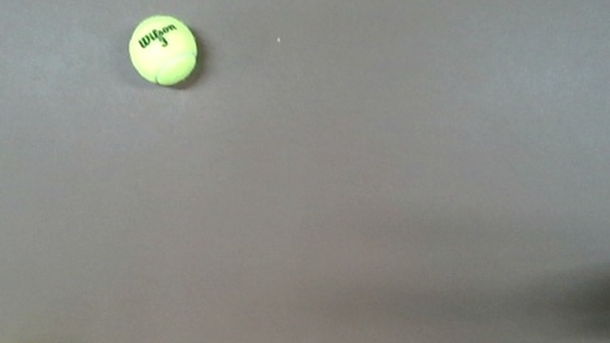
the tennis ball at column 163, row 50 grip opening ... 6.8 cm
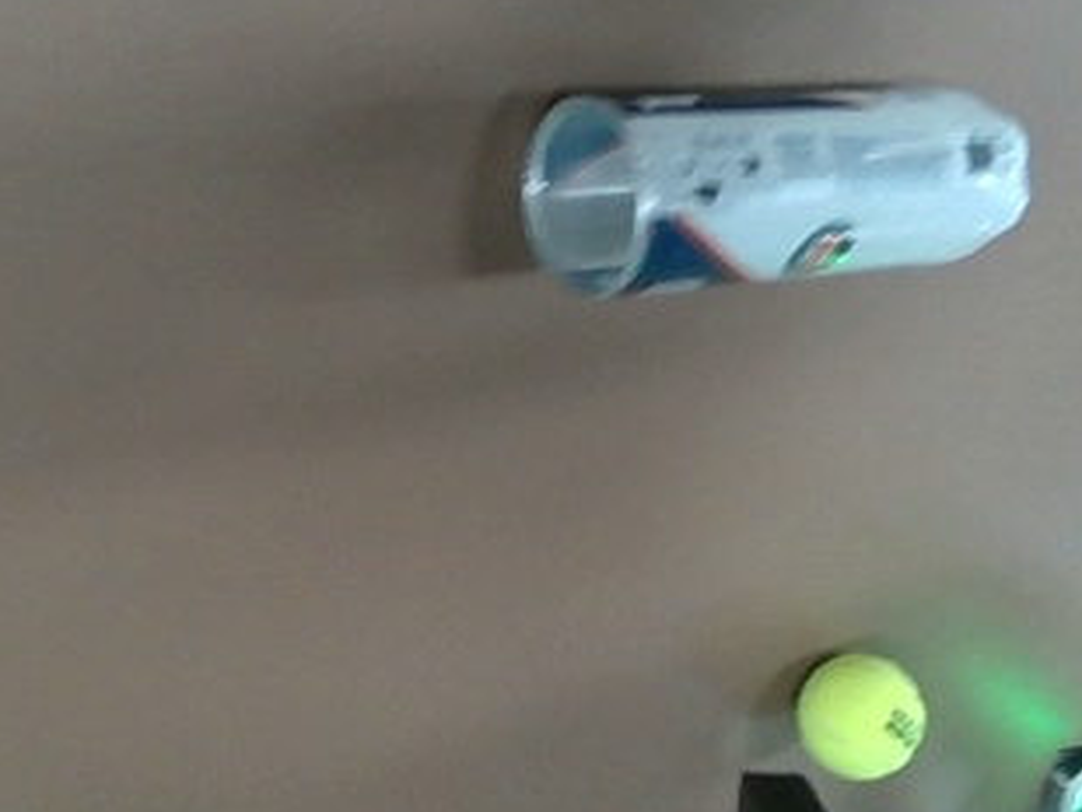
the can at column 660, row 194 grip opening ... 7.7 cm
